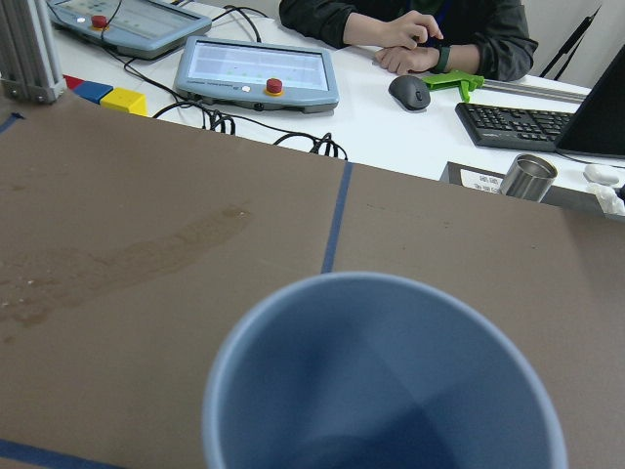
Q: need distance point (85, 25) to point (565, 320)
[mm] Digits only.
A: 968
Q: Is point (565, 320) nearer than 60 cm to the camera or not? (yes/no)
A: yes
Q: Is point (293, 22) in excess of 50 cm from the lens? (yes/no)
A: yes
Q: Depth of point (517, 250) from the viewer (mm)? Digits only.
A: 501
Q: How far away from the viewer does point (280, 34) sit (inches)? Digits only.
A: 42.5
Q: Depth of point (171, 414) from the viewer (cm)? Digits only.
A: 32.0
